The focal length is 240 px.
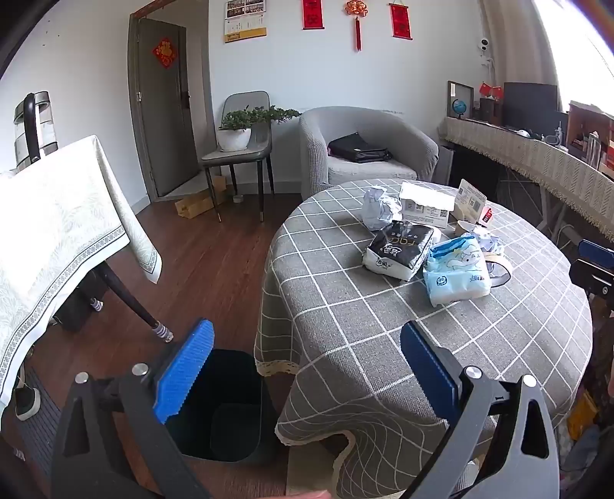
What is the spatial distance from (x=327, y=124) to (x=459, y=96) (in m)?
1.079

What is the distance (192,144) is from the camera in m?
2.412

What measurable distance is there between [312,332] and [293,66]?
173.6cm

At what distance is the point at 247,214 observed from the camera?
1.534 meters

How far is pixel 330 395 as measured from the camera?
14.9 cm

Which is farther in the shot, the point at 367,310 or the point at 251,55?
the point at 251,55

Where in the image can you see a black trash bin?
(226, 407)

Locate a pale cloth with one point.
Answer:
(58,230)

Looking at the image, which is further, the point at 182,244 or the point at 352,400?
the point at 182,244

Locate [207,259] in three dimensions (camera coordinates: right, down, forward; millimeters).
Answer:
(-503, 27, 1141)

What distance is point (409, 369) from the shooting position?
0.446 feet

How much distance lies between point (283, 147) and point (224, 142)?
465 millimetres

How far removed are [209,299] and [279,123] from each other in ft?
4.172

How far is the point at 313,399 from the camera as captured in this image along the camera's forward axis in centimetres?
16.2

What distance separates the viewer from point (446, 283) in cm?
16.7

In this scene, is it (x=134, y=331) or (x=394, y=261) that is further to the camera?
(x=134, y=331)

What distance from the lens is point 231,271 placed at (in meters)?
1.052

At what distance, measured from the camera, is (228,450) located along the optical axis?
43.0 centimetres

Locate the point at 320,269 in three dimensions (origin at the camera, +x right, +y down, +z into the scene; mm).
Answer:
(15, 15, 231)
